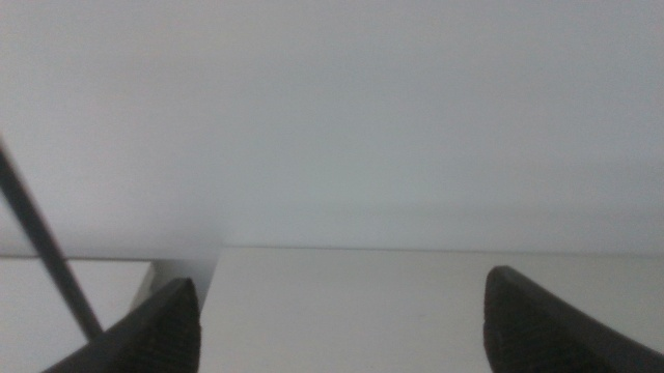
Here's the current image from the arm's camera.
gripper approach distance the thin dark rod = 9.7 inches
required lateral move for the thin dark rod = Left
